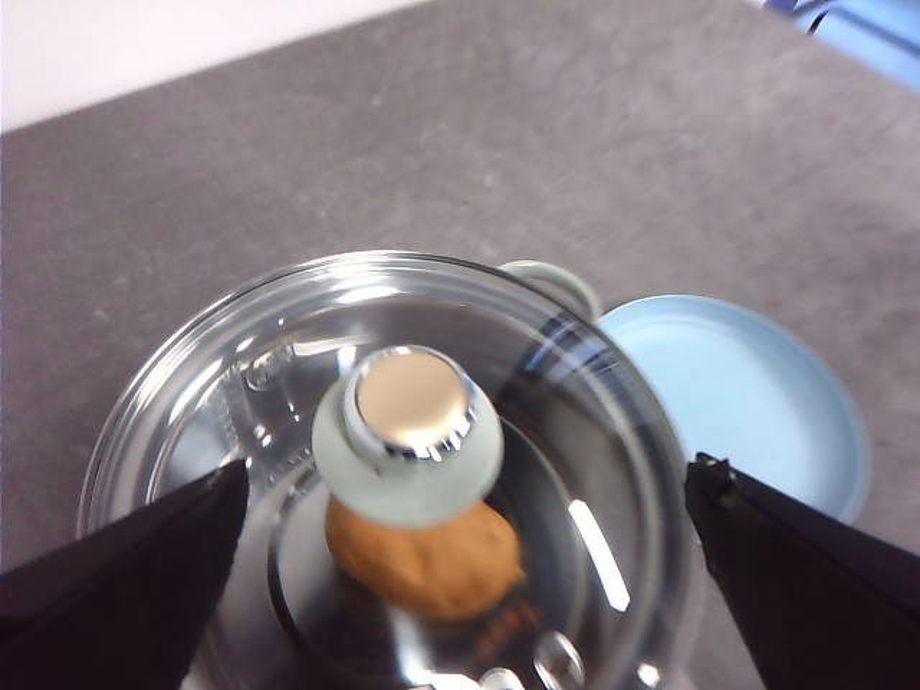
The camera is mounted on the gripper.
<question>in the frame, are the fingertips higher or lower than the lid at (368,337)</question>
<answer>Lower</answer>
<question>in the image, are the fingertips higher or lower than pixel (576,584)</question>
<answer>Higher</answer>
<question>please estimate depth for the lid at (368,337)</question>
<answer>35 cm</answer>
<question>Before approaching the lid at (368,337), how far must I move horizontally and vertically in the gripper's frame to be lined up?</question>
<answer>Left by 5 cm; down by 5 cm</answer>
